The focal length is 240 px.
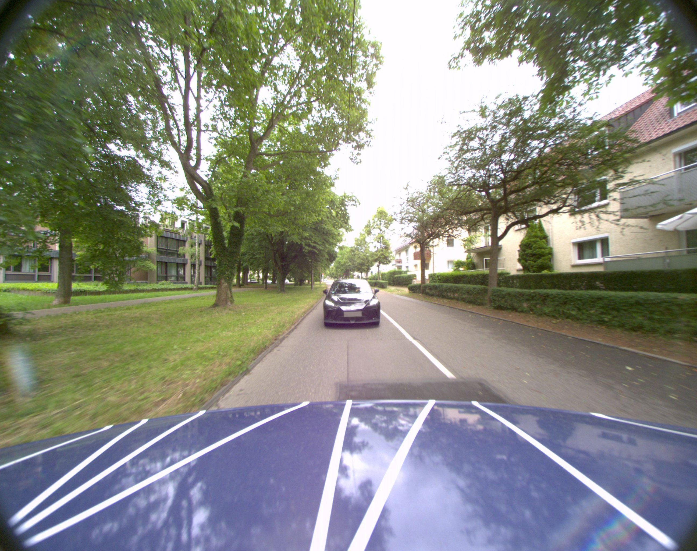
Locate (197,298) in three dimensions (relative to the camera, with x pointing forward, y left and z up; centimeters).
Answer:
(1838, 1145, -151)

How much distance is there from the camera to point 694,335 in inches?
186

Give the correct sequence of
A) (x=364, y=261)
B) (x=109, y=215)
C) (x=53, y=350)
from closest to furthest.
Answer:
(x=53, y=350), (x=109, y=215), (x=364, y=261)

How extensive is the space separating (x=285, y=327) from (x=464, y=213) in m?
9.68

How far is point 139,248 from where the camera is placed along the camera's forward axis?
9384 mm

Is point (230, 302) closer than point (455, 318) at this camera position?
No

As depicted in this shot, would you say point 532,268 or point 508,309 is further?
point 532,268

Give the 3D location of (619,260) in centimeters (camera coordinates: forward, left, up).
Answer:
(1008, -1113, 75)

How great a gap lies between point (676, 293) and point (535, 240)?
8213 millimetres

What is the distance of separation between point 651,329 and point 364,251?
41188 mm

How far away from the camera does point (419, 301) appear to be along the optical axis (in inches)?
646

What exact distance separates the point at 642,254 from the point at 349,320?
44.5 feet

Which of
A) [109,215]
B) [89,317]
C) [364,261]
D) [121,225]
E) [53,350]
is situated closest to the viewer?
[53,350]

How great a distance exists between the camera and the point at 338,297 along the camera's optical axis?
8.25 m

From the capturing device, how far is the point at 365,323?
28.8ft

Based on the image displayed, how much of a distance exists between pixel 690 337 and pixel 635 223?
954 centimetres

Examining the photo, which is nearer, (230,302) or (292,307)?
(230,302)

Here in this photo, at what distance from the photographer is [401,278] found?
116 ft

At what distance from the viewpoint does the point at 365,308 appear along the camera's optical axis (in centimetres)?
807

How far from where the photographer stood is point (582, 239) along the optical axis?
1331cm

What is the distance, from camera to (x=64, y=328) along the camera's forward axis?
26.2ft

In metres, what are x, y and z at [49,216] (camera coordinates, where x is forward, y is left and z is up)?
(11.71, 14.38, 2.96)

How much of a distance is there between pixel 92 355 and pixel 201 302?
11654mm
